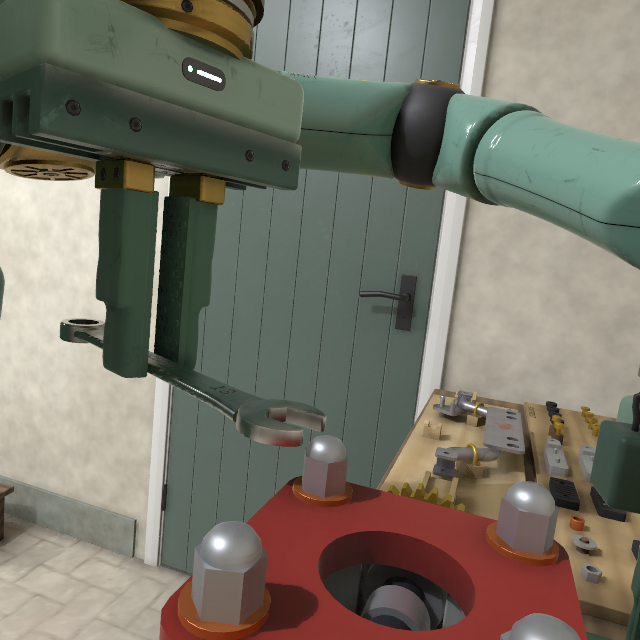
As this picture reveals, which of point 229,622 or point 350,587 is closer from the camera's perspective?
point 229,622

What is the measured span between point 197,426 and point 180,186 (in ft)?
5.02

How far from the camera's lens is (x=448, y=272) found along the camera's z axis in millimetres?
1334

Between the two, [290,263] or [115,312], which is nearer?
[115,312]

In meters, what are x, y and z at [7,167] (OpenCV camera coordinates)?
(-0.218, -0.106, 0.358)

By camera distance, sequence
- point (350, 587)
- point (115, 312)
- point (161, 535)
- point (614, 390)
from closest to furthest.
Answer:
point (350, 587)
point (115, 312)
point (614, 390)
point (161, 535)

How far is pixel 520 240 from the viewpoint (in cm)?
128.2

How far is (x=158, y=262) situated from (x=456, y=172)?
1.40 m

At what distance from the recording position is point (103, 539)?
1817 millimetres

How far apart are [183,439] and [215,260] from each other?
596 millimetres

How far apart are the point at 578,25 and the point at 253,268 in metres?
1.02

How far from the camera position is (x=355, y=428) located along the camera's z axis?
4.843 ft

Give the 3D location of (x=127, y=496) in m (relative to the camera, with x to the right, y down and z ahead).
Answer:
(-0.667, 0.611, 1.778)

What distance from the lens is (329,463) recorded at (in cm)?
15.4

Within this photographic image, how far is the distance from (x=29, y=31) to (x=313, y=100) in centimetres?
27.3

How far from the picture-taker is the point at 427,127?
425 millimetres

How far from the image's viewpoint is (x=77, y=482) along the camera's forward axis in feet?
6.07

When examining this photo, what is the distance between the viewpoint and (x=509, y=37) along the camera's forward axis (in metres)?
1.25

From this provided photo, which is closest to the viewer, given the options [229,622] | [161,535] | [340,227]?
[229,622]

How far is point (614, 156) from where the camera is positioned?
0.28 m

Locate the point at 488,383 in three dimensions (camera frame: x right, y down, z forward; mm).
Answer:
(440, 166, 1339)

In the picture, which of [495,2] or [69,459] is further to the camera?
[69,459]

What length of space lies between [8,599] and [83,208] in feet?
4.04
